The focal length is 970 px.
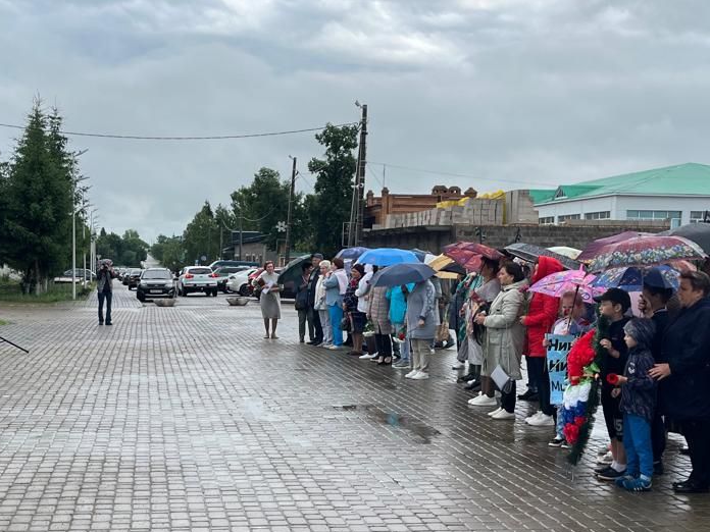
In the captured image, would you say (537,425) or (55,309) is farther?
(55,309)

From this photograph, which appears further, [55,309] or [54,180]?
[54,180]

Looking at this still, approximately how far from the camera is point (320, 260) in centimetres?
2177

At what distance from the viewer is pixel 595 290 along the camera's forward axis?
9.26 m

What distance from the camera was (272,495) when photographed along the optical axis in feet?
24.9

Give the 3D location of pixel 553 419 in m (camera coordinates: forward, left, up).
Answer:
(11.47, -2.30, -1.80)

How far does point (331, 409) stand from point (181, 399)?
213 centimetres

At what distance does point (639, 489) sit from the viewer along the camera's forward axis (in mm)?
8162

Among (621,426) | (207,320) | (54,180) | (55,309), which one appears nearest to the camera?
(621,426)

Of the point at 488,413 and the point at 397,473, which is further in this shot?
the point at 488,413

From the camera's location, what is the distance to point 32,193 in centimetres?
4528

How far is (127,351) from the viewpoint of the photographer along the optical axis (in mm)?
19832

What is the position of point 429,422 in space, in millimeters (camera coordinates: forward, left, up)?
(11406, -872, -1840)

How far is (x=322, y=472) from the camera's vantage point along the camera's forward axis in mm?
8526

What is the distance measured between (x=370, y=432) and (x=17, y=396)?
515cm

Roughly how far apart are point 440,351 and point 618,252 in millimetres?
12027

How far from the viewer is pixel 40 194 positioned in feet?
149

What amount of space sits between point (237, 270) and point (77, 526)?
54.9 metres

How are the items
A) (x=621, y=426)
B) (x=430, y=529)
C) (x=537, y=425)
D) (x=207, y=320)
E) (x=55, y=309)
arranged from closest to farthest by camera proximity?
(x=430, y=529) < (x=621, y=426) < (x=537, y=425) < (x=207, y=320) < (x=55, y=309)

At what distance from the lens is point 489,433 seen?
10723mm

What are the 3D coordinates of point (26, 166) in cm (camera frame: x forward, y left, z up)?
(4576, 1573, 476)

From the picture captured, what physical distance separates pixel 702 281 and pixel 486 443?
2971mm

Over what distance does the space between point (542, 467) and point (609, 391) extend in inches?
42.8
